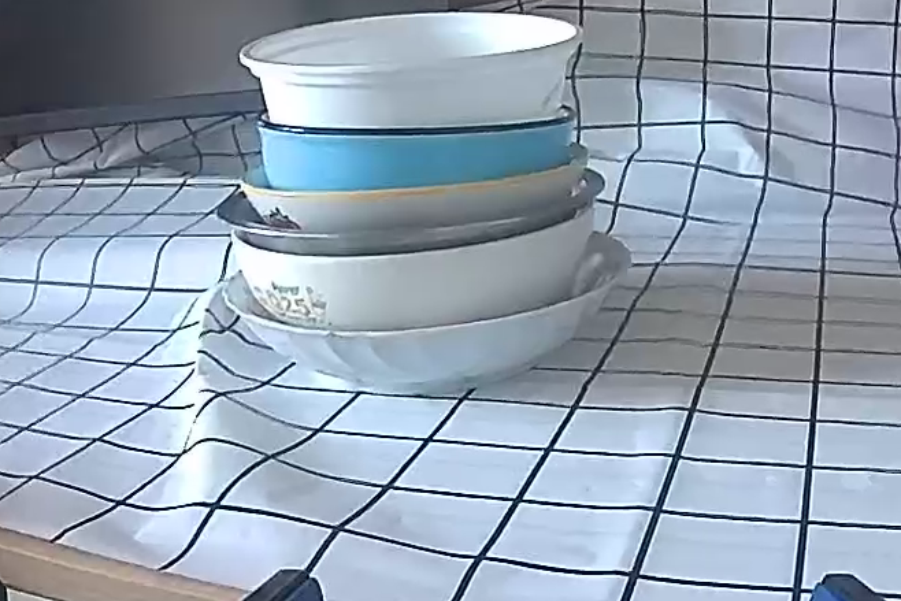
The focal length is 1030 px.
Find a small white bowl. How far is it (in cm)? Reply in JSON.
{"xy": [367, 293], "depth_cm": 40.0}
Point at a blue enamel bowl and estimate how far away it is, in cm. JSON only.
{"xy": [299, 156], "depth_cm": 40.8}
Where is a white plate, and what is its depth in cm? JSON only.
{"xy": [427, 360], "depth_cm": 41.9}
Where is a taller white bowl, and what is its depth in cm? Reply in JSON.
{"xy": [405, 70], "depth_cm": 38.2}
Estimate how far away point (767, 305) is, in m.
0.53
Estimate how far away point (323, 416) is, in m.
0.42
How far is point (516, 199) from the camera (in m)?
0.41
